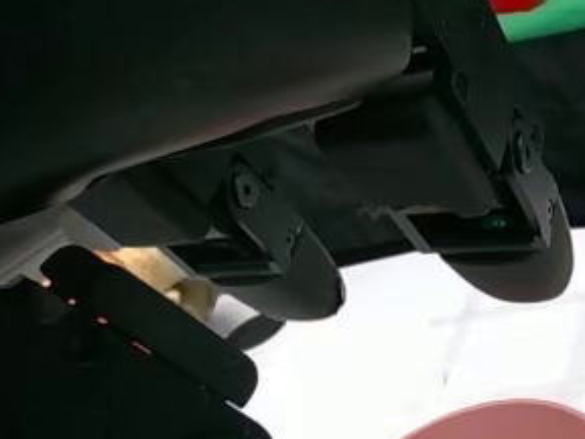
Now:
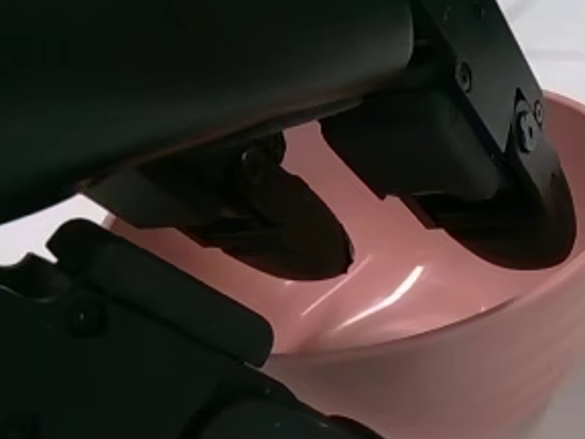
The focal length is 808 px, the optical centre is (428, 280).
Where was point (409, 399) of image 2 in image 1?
out of view
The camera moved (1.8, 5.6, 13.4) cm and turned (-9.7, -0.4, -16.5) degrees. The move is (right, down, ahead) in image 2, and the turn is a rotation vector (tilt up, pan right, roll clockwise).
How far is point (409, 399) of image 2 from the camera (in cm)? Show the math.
Same point in image 1: out of view, so can't triangulate
Depth ≈ 14.3 cm
